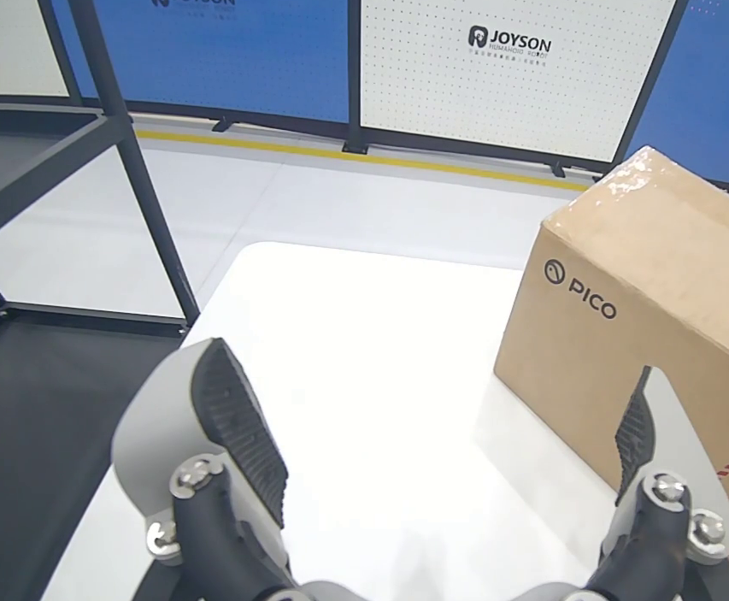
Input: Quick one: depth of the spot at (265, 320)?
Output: 44.3 cm
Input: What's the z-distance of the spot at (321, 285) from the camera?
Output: 48.8 cm
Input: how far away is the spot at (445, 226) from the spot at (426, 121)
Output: 77.3 cm
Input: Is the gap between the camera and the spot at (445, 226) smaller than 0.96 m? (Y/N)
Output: N
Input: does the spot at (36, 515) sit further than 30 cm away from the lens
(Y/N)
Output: Y
